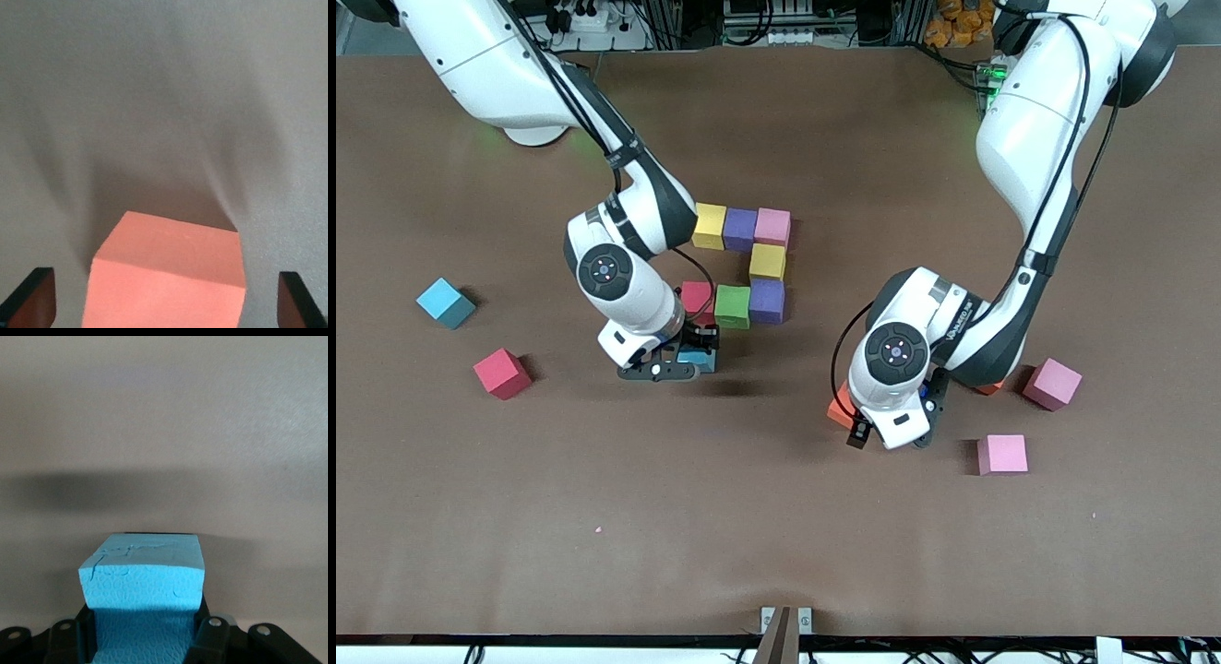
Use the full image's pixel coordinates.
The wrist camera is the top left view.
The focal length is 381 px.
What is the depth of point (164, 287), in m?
0.15
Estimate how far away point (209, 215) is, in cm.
20.4
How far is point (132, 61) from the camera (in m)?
0.19
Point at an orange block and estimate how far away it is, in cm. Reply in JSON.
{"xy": [164, 299], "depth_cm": 14.9}
